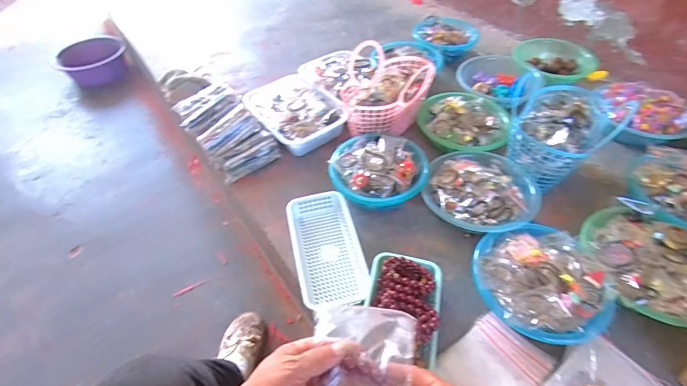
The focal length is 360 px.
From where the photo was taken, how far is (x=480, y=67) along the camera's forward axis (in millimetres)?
1122

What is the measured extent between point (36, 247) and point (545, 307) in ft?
4.288

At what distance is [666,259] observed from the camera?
0.630 meters

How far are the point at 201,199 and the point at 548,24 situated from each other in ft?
4.321

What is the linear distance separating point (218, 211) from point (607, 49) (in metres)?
1.314

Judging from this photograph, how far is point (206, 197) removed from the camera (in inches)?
44.37

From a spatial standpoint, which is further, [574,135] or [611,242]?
[574,135]

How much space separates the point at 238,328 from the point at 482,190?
0.626 meters

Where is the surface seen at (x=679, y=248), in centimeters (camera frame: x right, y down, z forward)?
(60.1, 9.9, 64.2)

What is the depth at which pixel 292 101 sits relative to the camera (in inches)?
39.44

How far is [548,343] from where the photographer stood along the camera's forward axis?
58.4 cm

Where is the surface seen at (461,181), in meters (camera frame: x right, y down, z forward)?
(0.259, -0.024, 0.784)

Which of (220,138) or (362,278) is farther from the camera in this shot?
(220,138)

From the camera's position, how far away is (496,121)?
90.0 cm

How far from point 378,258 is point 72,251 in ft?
3.010

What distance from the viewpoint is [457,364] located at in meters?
0.610

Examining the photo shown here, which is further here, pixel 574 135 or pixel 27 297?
pixel 27 297

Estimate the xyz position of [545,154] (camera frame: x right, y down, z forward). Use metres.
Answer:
(0.424, -0.080, 0.754)

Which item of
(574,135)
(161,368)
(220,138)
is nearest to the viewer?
(161,368)

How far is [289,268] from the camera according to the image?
2.442ft

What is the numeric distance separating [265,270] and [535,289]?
628mm

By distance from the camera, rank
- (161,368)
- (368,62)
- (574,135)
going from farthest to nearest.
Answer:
(368,62)
(574,135)
(161,368)

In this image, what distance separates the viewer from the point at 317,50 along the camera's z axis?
1.351m
